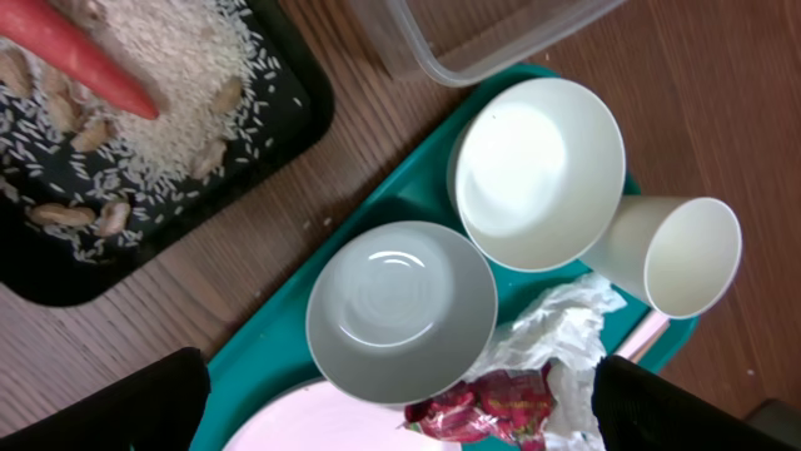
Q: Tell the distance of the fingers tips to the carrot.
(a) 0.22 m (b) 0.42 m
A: (a) 0.22 m
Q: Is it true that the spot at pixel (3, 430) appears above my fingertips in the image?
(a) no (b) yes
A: (a) no
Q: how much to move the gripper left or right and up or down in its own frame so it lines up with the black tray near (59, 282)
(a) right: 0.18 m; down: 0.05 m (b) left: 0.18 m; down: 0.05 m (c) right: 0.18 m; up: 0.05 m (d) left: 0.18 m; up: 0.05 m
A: (b) left: 0.18 m; down: 0.05 m
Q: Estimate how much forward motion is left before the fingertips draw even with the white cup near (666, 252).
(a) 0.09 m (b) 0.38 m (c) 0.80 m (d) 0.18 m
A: (d) 0.18 m
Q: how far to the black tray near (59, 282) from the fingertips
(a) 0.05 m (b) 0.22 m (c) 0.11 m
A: (b) 0.22 m
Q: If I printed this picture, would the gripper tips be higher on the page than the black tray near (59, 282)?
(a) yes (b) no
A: (b) no
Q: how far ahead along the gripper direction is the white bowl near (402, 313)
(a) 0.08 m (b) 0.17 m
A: (b) 0.17 m
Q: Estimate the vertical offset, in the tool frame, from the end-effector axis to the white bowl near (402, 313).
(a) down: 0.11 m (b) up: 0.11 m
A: (a) down: 0.11 m
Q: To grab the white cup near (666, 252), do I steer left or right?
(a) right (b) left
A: (a) right
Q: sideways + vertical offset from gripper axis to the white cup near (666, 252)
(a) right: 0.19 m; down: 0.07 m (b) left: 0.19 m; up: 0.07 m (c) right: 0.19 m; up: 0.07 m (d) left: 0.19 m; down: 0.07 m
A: (a) right: 0.19 m; down: 0.07 m
